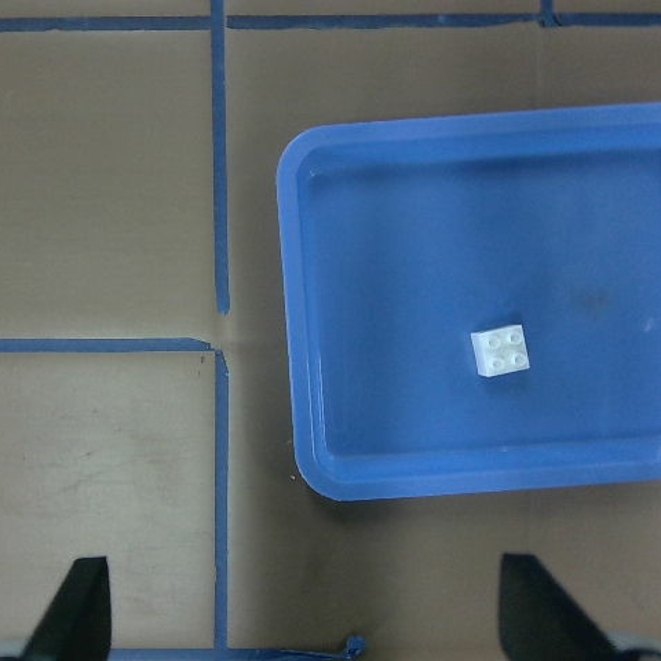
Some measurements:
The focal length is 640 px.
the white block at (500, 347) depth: 46.3 centimeters
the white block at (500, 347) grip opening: 3.5 centimeters
